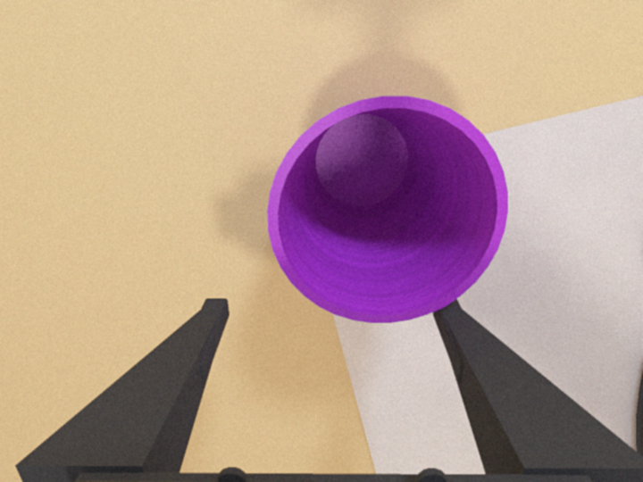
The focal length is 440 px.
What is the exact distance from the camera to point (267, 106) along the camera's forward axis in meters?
0.193

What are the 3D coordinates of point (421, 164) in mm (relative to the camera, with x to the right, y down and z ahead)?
(41, -31, 179)

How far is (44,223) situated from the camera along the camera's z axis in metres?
0.213

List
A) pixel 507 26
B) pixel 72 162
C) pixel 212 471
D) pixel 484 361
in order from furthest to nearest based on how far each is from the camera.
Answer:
pixel 212 471 → pixel 72 162 → pixel 507 26 → pixel 484 361

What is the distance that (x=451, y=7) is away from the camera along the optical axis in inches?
7.01

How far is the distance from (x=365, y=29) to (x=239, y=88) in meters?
0.059

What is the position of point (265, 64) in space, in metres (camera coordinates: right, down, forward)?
(-0.024, -0.075, 0.186)

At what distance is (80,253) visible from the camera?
0.219m

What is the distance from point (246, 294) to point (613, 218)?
0.186 metres

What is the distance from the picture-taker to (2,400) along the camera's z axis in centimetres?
25.5

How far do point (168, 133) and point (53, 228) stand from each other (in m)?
0.078

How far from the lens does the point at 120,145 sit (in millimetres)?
199

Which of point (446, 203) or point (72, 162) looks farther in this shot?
point (72, 162)

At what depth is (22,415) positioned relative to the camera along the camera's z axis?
0.851 feet

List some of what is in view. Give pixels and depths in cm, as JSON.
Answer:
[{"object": "cup", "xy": [388, 209], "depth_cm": 19.3}]

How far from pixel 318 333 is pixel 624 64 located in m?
0.190

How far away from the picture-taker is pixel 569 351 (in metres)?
0.241
